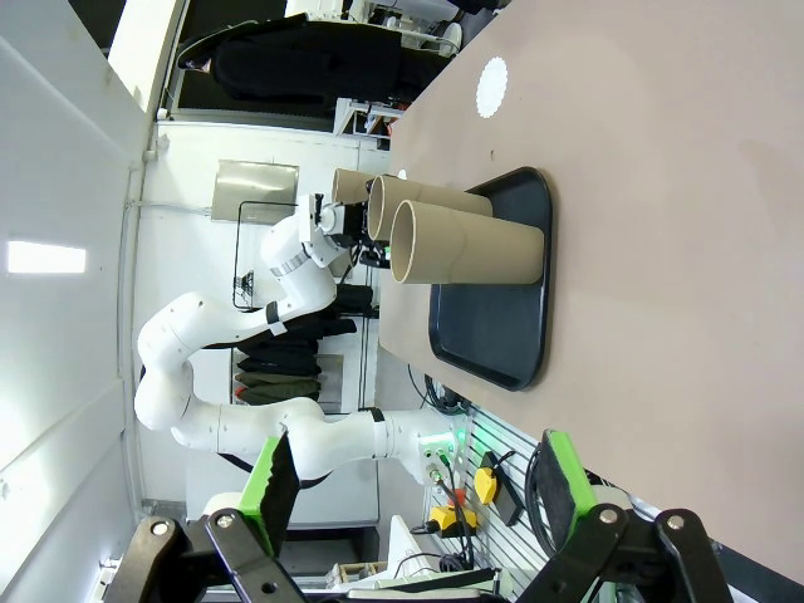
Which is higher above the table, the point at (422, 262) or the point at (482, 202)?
It's the point at (422, 262).

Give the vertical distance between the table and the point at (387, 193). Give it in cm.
It's 14.7 cm up.

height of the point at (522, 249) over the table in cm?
Its height is 3.4 cm.

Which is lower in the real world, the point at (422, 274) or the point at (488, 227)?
It's the point at (488, 227).

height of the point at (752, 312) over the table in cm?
It's 0.0 cm up.

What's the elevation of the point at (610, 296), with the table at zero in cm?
Its height is 0.0 cm.

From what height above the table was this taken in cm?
It's 29.0 cm up.

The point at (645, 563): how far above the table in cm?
Its height is 21.1 cm.

